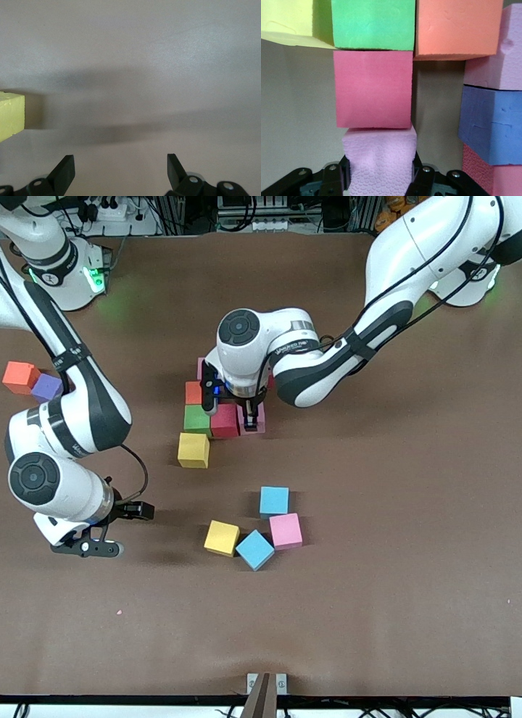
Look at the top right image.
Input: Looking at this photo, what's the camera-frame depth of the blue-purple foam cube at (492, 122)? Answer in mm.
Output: ~126 mm
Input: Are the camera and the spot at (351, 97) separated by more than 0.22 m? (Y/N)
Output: N
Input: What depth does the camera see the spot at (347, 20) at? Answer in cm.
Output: ~11.0 cm
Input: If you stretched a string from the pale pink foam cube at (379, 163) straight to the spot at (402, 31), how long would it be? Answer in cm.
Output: ~10.1 cm
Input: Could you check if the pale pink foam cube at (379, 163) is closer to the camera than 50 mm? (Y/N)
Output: N
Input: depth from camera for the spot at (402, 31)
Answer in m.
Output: ~0.111 m
